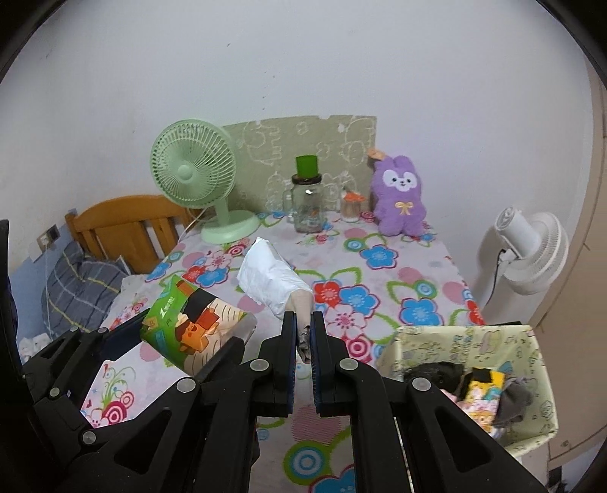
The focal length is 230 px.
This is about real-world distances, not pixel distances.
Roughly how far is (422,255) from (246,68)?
0.654 m

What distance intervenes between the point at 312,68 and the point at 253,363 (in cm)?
65.1

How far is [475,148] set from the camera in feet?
1.619

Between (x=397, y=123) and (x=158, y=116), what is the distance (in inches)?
28.40

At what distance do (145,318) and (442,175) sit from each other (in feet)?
2.431

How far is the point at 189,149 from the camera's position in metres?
0.397

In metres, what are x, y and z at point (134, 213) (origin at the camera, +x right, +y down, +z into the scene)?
(-0.651, -0.181, 0.727)

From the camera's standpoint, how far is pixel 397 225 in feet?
1.711

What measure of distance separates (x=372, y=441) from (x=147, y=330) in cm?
14.4

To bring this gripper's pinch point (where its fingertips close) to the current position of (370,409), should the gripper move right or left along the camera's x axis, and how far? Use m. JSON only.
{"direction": "right", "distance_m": 0.018}

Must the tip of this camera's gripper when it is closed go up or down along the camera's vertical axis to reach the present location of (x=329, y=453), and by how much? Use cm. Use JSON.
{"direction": "down", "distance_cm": 17.7}

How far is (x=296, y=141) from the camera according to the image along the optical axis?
0.582 m

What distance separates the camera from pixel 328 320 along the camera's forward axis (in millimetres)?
355

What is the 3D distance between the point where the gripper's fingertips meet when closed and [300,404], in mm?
183

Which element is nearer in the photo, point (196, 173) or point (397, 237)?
point (196, 173)

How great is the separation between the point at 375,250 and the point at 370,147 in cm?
29.4

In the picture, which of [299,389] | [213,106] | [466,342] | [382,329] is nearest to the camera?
[466,342]

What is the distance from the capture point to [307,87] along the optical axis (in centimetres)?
48.7

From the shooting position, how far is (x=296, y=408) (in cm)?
24.3

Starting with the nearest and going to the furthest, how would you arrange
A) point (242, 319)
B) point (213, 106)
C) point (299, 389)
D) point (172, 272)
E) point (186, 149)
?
point (242, 319) → point (299, 389) → point (186, 149) → point (172, 272) → point (213, 106)

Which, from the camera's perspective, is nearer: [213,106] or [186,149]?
[186,149]

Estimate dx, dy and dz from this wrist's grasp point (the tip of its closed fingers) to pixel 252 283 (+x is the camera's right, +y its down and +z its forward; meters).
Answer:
(-0.032, -0.022, 0.017)

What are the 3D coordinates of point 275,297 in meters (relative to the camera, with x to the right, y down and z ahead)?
(-0.015, 0.021, 0.132)

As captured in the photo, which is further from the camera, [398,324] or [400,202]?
[400,202]

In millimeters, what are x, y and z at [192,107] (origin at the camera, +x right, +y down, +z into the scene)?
(-323, -451, 529)

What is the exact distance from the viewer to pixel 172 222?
760 mm

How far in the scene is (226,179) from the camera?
18.28 inches
